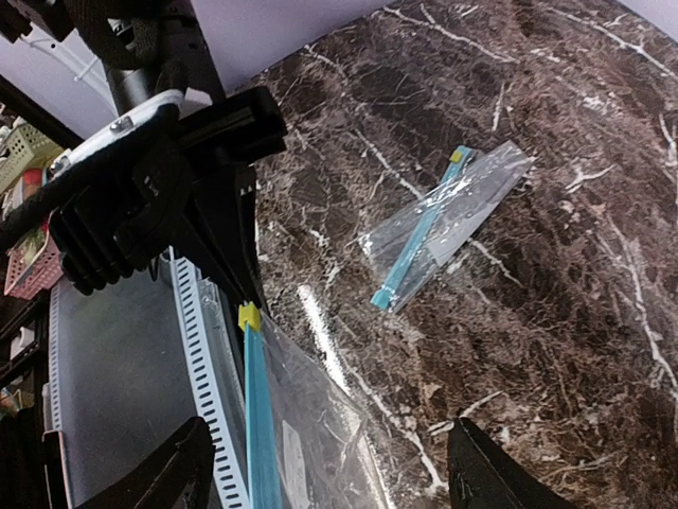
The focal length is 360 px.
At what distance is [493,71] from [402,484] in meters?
0.485

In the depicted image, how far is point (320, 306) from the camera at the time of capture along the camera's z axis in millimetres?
371

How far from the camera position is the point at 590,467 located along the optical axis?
0.214m

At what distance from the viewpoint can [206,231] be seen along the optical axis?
16.0 cm

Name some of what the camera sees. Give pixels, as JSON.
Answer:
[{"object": "bag", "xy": [318, 424]}]

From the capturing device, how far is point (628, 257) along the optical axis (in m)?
0.264

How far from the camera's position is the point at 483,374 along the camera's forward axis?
28.5 centimetres

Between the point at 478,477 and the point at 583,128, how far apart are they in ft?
1.345

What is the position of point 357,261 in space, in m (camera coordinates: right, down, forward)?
(0.029, 0.006, 0.375)

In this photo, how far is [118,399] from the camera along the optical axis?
0.429m

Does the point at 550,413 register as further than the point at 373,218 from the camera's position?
No

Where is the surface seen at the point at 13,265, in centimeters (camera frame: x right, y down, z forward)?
(-70.8, 2.3, 60.0)

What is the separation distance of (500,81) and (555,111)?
85 millimetres

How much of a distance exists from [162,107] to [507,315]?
0.304 meters

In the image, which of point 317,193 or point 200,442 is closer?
point 200,442

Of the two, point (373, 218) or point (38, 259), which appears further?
point (38, 259)

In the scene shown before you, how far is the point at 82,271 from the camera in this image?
0.252ft

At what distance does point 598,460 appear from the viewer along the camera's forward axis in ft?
0.700
